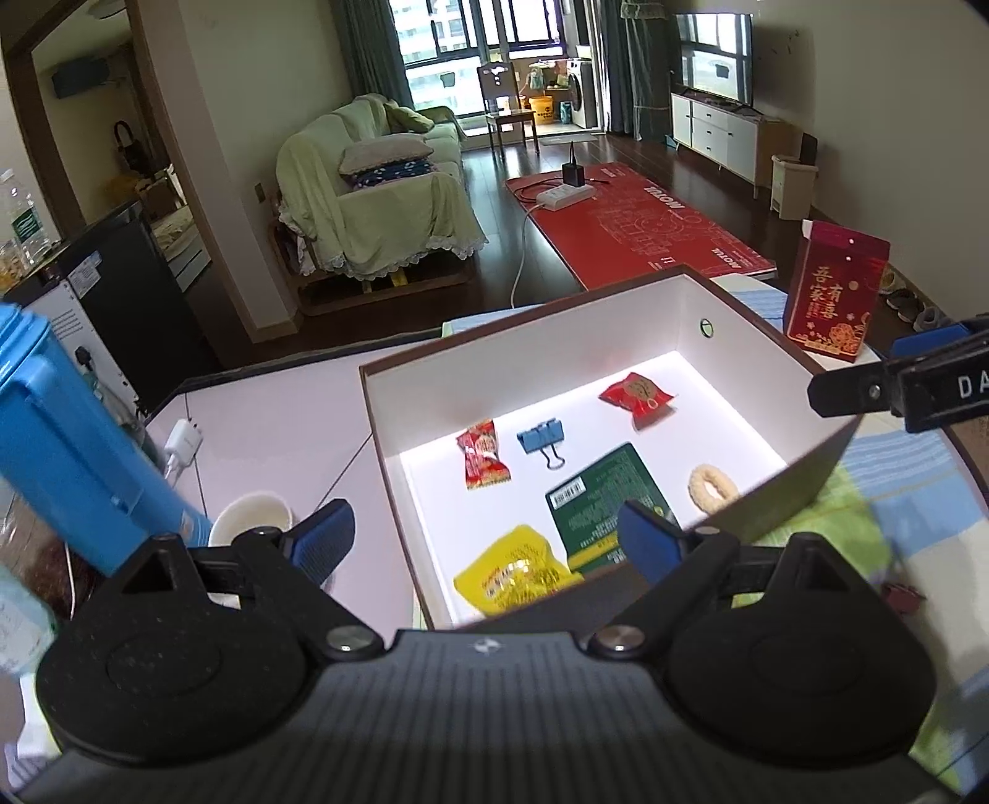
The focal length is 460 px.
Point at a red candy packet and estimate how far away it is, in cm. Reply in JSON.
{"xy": [479, 444], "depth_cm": 42.8}
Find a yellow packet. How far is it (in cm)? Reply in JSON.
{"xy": [517, 571], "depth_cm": 33.8}
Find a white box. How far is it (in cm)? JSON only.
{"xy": [743, 417], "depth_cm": 42.1}
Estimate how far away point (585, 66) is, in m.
3.988
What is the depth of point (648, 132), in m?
3.848
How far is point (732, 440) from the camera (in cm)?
40.5
